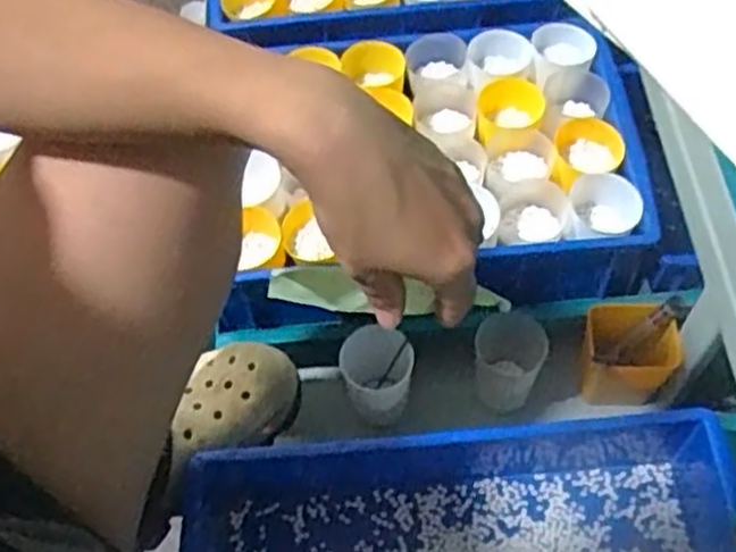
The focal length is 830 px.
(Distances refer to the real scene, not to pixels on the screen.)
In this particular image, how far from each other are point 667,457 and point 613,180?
0.792 feet

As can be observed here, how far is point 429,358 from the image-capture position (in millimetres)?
758

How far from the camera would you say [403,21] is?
0.86 m

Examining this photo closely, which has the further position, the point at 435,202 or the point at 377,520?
the point at 377,520

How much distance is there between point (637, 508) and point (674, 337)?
5.82 inches

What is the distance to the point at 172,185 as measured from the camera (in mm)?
390

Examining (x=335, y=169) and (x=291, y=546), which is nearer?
(x=335, y=169)

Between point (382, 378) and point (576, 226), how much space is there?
0.704 feet

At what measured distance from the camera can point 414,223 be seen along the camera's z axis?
0.35m

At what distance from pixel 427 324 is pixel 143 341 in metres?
0.38

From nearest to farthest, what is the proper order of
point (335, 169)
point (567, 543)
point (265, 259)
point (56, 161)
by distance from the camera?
1. point (335, 169)
2. point (56, 161)
3. point (567, 543)
4. point (265, 259)

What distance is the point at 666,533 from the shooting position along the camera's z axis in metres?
0.67

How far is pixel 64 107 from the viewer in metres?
0.34

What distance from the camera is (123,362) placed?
413 millimetres

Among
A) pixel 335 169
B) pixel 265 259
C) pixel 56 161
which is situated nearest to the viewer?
pixel 335 169

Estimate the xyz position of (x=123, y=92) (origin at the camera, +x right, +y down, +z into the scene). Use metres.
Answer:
(-0.098, -0.074, 0.335)

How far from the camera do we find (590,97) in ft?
2.65

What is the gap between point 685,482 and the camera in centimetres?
68.3

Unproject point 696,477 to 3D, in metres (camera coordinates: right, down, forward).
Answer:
(0.270, 0.166, 0.679)

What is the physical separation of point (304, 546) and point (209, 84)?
461mm

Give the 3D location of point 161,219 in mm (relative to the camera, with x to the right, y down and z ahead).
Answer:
(-98, -27, 396)

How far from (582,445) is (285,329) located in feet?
0.93

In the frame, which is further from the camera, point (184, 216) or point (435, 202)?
point (184, 216)
